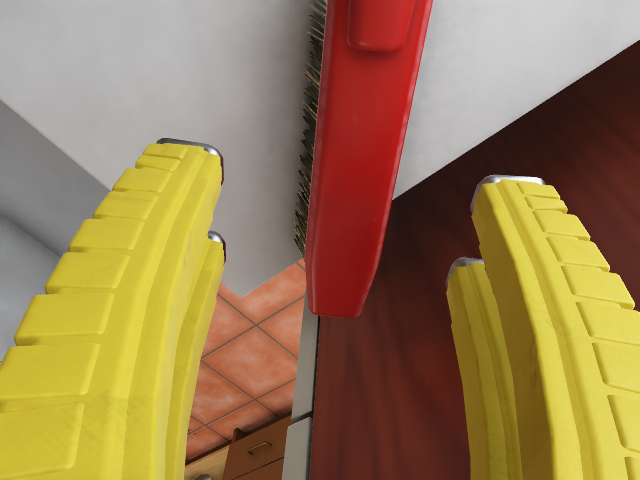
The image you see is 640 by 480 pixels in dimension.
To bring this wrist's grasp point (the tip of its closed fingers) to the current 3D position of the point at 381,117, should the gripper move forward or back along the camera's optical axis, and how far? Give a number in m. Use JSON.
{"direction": "forward", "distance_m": 0.035}

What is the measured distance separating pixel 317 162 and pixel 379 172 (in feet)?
0.08

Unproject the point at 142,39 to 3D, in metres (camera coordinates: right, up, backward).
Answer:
(-0.084, 0.095, -0.229)

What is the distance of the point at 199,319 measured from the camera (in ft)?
0.41

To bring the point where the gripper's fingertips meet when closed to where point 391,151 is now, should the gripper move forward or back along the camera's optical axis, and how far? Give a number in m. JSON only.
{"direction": "forward", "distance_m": 0.044}

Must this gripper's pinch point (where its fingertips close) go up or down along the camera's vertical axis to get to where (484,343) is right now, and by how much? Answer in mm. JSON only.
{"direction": "down", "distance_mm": 30}

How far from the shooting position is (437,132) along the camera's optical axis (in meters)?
0.25

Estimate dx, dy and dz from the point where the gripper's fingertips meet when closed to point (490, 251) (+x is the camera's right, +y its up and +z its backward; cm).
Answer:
(3.6, -0.6, 2.6)

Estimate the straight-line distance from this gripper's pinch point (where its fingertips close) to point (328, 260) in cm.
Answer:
7.9

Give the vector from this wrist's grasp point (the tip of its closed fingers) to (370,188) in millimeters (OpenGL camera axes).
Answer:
(14, 18, -53)

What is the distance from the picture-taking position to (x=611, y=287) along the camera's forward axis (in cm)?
9.8

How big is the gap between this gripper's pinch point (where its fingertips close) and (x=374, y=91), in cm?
6.0

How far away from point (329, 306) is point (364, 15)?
137mm

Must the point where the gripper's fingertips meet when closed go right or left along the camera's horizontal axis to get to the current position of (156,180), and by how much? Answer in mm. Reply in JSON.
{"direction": "left", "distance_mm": 46}

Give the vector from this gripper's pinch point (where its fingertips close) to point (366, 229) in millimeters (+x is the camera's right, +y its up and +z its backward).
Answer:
(14, 2, -66)

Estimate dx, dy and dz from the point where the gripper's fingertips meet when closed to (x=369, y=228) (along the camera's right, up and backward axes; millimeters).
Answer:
(15, 2, -66)

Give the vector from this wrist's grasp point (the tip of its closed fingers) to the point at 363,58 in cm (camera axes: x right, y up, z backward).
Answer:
(0.8, 6.1, -2.2)

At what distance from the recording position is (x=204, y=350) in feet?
6.35

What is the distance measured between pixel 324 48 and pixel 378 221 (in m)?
0.07

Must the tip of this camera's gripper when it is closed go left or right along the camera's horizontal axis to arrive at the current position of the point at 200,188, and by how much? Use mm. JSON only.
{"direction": "left", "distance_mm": 36}
